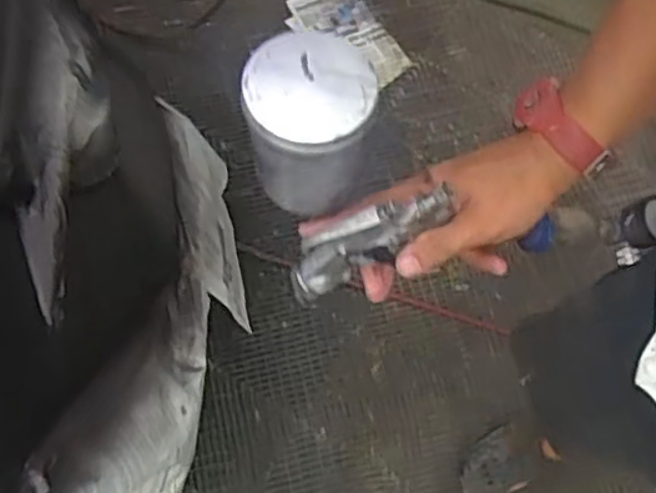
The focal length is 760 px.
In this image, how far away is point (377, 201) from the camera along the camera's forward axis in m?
0.508

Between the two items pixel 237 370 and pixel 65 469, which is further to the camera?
pixel 237 370

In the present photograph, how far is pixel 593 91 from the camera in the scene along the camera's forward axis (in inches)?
19.13

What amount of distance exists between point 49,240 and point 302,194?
1.032 ft

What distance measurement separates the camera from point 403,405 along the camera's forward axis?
1.448m

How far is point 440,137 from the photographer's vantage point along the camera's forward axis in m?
1.649

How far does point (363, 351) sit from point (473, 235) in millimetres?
972

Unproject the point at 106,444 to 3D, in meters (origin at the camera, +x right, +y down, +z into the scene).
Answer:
(-0.199, 0.179, 0.702)

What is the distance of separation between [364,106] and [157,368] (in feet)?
1.530

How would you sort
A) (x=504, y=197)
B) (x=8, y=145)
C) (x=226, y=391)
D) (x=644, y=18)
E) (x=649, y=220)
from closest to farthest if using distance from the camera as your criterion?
(x=644, y=18)
(x=504, y=197)
(x=649, y=220)
(x=8, y=145)
(x=226, y=391)

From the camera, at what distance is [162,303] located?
92.0 cm

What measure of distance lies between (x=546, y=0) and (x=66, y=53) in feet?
4.056

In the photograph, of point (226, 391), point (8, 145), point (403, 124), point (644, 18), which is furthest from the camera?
point (403, 124)

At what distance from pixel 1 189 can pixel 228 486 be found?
0.827 metres

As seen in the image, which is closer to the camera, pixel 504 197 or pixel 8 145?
pixel 504 197

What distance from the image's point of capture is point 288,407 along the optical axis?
1421 mm

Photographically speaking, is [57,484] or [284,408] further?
[284,408]

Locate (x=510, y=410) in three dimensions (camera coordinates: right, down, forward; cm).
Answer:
(34.1, 30.5, 139.7)

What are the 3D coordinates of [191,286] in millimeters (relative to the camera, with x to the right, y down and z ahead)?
(-174, 52, 998)

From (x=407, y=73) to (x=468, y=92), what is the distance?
14.1 centimetres

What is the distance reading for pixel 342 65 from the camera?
44.9cm

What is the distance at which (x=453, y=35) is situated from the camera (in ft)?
5.637

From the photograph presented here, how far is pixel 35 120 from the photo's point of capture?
707 millimetres
